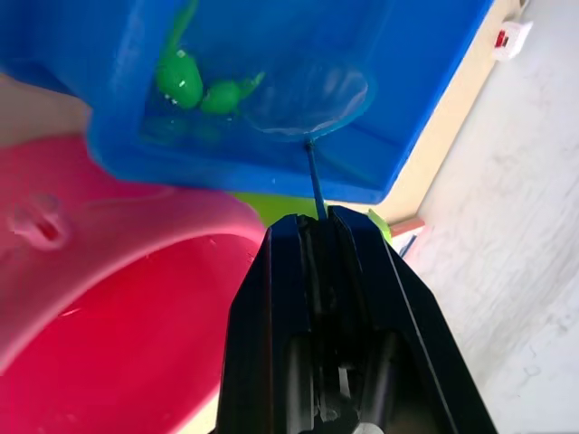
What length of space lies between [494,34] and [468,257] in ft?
1.158

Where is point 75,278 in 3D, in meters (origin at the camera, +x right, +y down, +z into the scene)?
(-0.049, 0.014, 0.079)

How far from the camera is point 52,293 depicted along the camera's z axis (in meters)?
0.077

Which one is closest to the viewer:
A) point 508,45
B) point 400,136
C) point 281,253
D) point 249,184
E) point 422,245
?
point 281,253

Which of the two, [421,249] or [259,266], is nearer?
[259,266]

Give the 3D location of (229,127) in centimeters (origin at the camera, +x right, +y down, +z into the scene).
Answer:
(-2.8, -4.0, 16.2)

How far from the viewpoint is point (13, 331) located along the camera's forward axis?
73mm

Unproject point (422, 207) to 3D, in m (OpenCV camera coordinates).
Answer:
(0.244, -0.013, 0.647)

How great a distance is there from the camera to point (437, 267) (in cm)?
66.1

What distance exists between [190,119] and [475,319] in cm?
66.1

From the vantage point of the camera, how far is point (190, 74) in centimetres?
14.5

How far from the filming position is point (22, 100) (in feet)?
0.406

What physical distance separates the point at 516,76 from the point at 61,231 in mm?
610

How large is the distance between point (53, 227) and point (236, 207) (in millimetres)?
54

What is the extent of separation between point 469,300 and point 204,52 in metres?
0.644

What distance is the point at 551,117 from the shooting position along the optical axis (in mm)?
494

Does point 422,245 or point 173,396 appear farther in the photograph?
point 422,245

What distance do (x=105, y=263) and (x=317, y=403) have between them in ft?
0.186

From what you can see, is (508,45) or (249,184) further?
(508,45)

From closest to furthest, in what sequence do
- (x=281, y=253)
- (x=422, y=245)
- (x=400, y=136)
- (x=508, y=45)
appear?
(x=281, y=253), (x=400, y=136), (x=508, y=45), (x=422, y=245)

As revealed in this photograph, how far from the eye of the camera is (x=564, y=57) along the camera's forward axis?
0.470 m

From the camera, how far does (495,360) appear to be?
633mm

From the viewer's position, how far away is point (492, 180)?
0.565 meters
